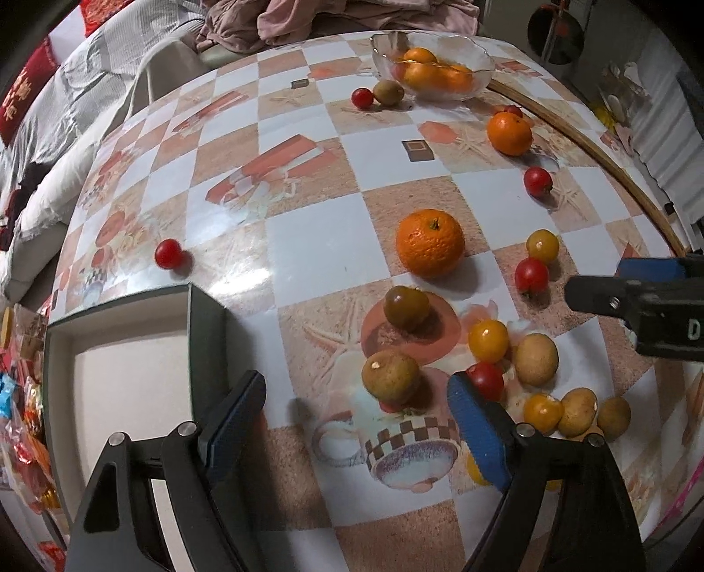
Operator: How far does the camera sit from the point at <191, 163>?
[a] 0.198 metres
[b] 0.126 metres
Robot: [a]
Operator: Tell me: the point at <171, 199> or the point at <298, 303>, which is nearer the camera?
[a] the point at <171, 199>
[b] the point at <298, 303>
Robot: [b]
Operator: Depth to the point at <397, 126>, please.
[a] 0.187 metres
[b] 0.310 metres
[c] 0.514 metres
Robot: [a]
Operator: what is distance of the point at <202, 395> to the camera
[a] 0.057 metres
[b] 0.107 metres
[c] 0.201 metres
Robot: [b]
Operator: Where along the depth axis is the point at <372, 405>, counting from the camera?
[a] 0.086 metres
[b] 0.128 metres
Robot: [b]
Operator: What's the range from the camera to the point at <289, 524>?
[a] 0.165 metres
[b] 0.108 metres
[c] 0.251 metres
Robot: [b]
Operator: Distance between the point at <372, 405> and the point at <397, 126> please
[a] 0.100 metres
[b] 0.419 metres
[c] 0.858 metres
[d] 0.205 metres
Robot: [d]
